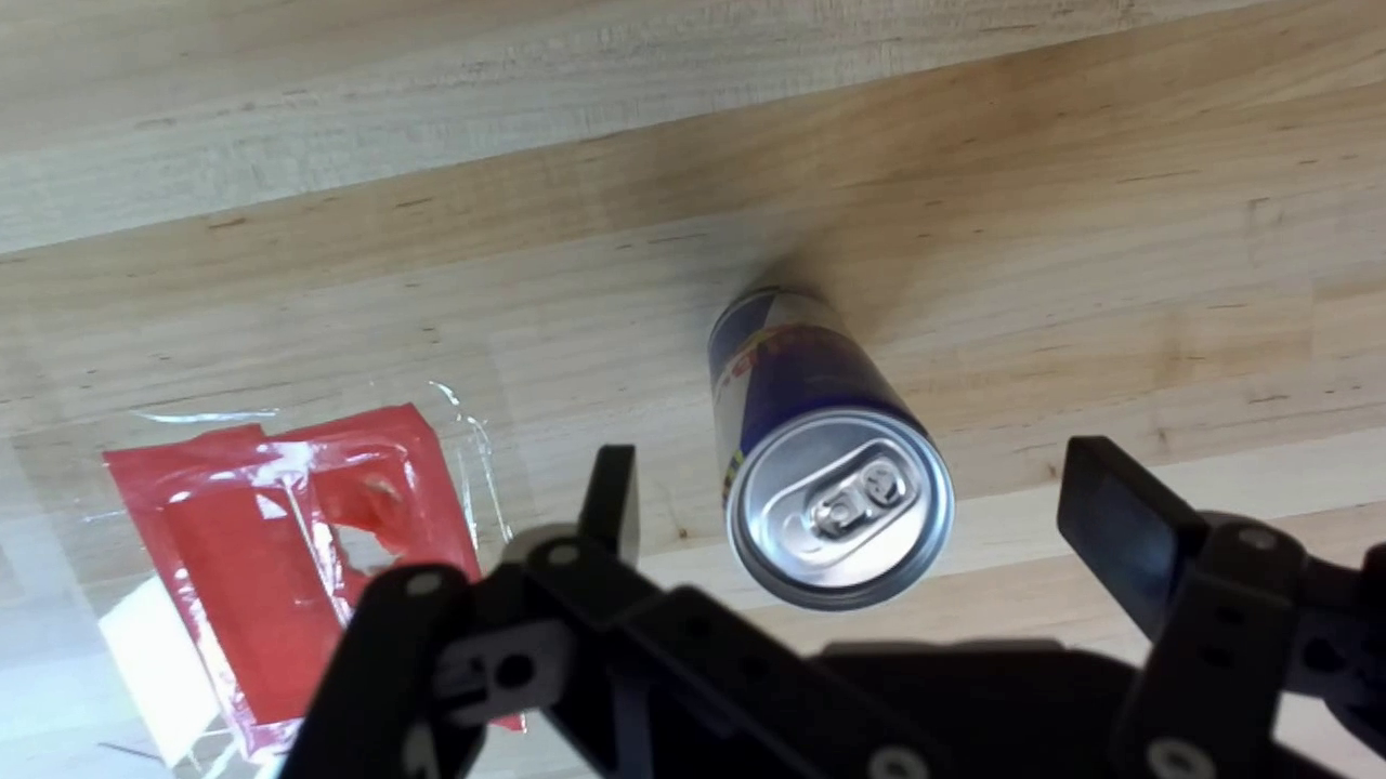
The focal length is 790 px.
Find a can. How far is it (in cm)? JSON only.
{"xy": [796, 378], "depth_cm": 19.0}
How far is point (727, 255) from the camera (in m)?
0.278
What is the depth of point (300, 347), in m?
0.286
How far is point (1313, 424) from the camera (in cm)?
30.2
